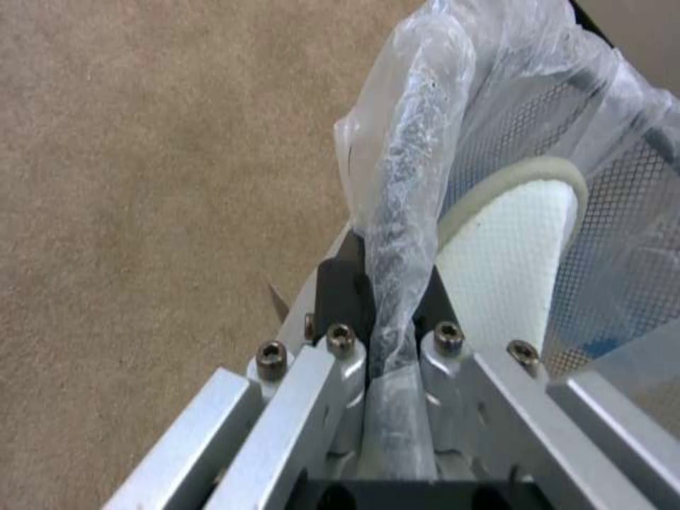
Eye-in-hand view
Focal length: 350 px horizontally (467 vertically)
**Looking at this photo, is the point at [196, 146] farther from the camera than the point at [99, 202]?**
yes

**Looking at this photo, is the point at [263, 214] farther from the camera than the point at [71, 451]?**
yes

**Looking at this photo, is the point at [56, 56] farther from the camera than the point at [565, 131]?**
yes

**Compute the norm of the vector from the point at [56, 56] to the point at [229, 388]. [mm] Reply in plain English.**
552 mm

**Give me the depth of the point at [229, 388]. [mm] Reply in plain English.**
Approximately 78 mm.

